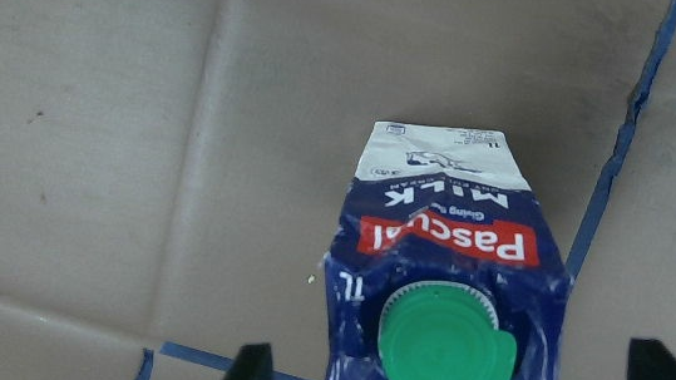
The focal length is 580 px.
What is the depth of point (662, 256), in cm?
35.1
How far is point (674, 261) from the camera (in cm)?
35.2
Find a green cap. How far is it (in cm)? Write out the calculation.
Position in the image: (444, 354)
Edges: (379, 344), (516, 344)
Size in pixels = 516 - 379 = 137 px
Real size ~ 3.6 cm
Depth = focal length * real size / size in pixels = 580 * 3.6 / 137 = 15.2 cm
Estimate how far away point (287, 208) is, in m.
0.351
